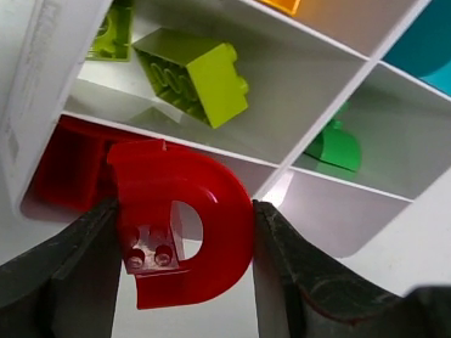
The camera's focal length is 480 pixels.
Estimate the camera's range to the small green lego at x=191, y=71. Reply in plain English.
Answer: The distance between the lens and the small green lego at x=191, y=71 is 19.0 cm.
